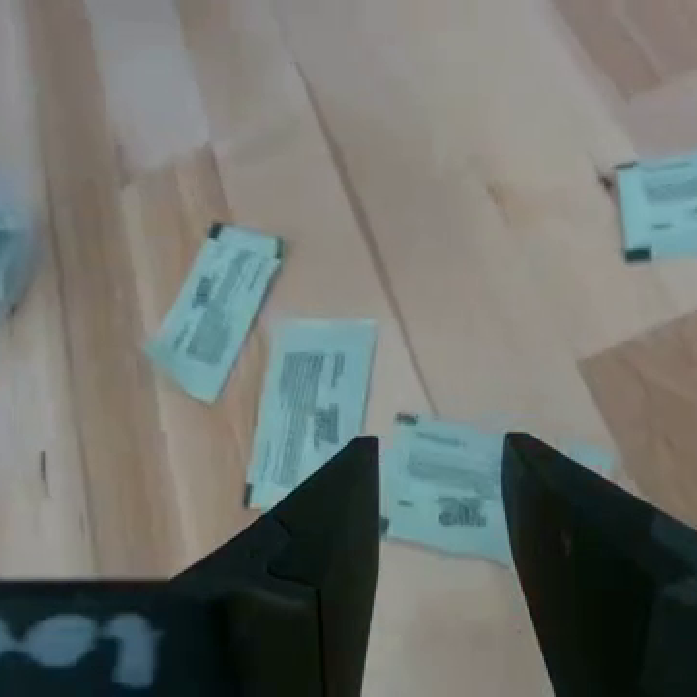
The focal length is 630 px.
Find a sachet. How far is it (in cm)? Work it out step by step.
Position in the image: (448, 483)
Edge pixels: (439, 550), (464, 424)
Size in pixels = sqrt((464 - 439)^2 + (550 - 424)^2) = 128 px
Actual size: about 3.6 cm
Depth = focal length * actual size / size in pixels = 630 * 3.6 / 128 = 17.7 cm
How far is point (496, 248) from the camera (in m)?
0.199
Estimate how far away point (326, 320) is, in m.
0.208
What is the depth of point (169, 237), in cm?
24.3
